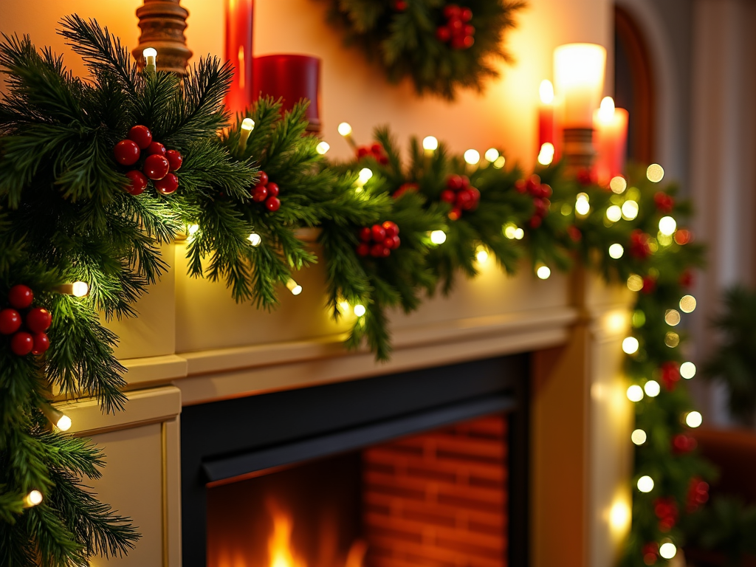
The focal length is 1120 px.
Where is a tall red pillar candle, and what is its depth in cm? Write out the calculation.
Location: (610, 140)
Edges: (607, 183), (610, 98)
Span in the image = √((610 − 607)² + (183 − 98)²) = 85 px
Physical span ≈ 11.0 cm
Depth = focal length × physical span / span in the image = 1120 × 11.0 / 85 = 144.9 cm
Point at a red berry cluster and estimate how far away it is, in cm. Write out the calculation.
Location: (151, 162)
Edges: (126, 138), (175, 190)
Span in the image = √((175 − 126)² + (190 − 138)²) = 71 px
Physical span ≈ 5.1 cm
Depth = focal length × physical span / span in the image = 1120 × 5.1 / 71 = 80.5 cm
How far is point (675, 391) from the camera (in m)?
1.457
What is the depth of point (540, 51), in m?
1.424
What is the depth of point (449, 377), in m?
1.218
